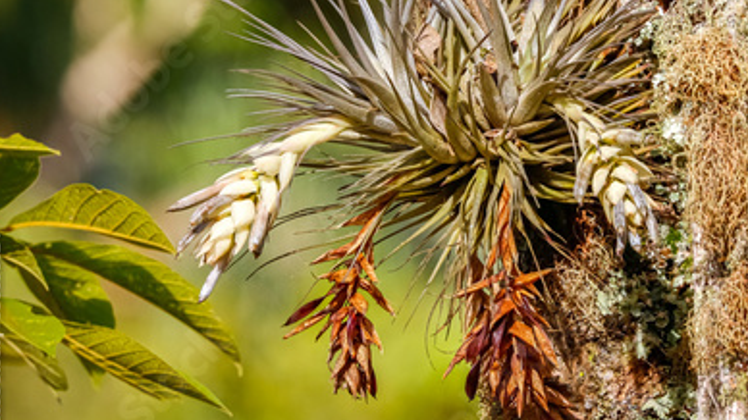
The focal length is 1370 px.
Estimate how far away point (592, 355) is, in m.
0.697
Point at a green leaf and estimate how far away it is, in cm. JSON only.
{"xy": [147, 286], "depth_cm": 61.5}
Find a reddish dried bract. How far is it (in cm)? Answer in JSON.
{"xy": [347, 311], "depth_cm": 65.3}
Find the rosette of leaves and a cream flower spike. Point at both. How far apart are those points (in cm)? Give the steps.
Rosette of leaves: pixel (454, 145), depth ≈ 65.4 cm
Cream flower spike: pixel (247, 199), depth ≈ 58.1 cm
Offset in the image plane ≈ 9.0 cm
Depth offset = 65.4 - 58.1 = 7.3 cm
Distance = √(offset in the image plane² + depth offset²) = √(9.0² + 7.3²) = 11.6 cm
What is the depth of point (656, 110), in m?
0.661
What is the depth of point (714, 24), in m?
0.641
